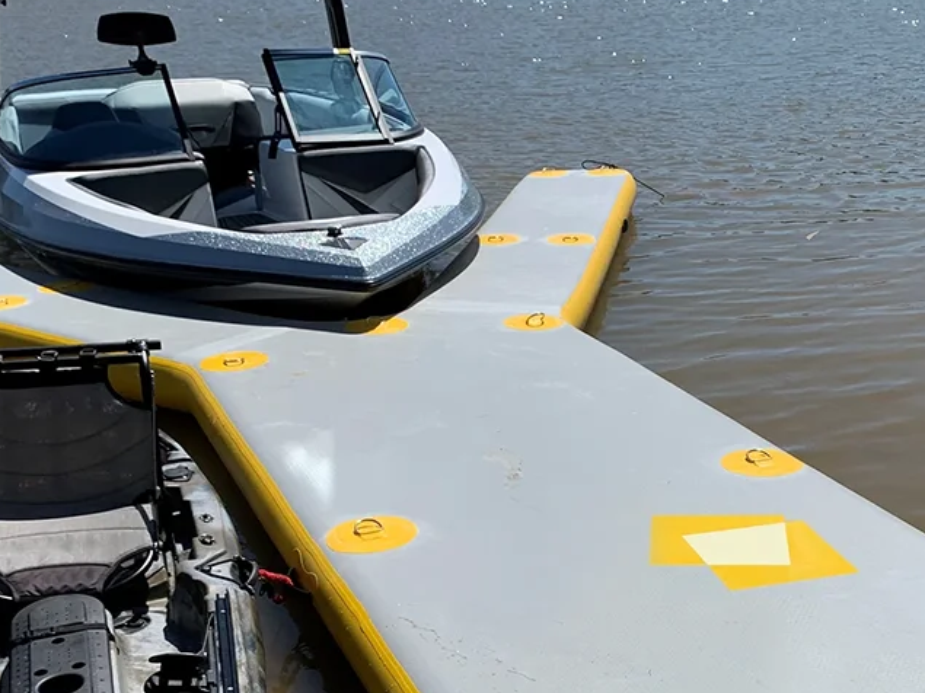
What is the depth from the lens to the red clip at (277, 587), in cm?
427.0
